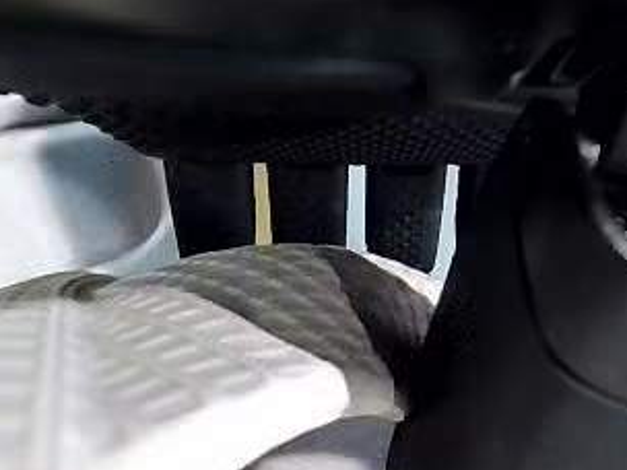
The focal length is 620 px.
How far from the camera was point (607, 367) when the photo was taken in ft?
0.161

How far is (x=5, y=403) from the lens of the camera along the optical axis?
66mm

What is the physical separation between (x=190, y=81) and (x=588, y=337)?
0.141 feet

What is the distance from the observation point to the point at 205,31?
2.18 inches

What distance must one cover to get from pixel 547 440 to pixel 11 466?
0.049 metres

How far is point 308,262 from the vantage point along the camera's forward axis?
0.278ft

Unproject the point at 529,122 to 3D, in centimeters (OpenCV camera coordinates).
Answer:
(2.0, -1.0, 5.6)

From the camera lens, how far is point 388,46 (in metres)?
0.055

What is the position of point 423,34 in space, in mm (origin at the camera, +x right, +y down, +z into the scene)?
(9, -17, 53)

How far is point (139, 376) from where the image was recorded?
0.069 metres

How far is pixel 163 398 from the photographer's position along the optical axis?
0.065 m

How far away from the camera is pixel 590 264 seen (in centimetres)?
4.8

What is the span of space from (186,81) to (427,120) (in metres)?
0.027

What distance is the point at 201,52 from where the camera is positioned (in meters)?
0.058

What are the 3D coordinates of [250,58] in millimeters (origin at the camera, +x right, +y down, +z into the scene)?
(-5, -16, 58)
